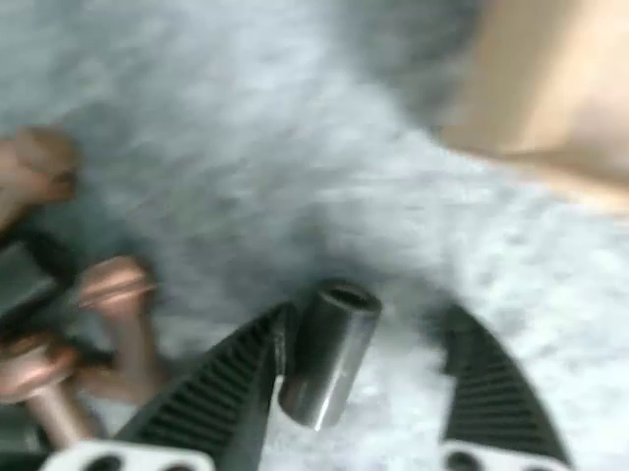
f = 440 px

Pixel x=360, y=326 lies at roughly 0.111 meters from the camera.
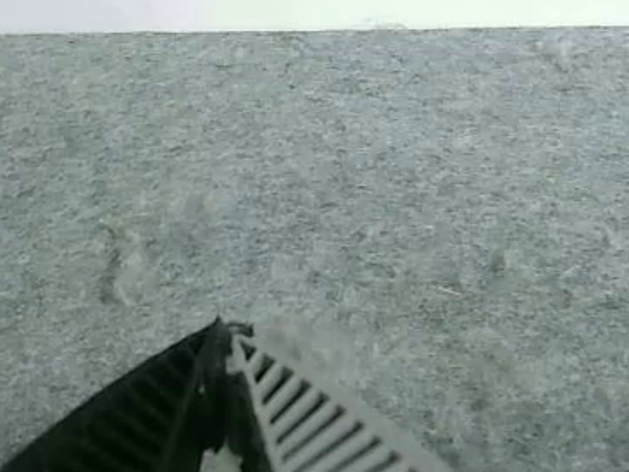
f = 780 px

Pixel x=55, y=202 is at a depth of 0.323 meters.
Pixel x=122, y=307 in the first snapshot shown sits 0.110 meters from the camera.
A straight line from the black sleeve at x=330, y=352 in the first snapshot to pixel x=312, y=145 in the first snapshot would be 0.051 meters long.
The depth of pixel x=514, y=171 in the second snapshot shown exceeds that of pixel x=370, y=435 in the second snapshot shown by 0.236 meters.
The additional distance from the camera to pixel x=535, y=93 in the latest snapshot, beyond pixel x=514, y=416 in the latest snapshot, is 0.150 meters.
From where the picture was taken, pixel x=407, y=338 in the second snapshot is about 0.266 meters away.
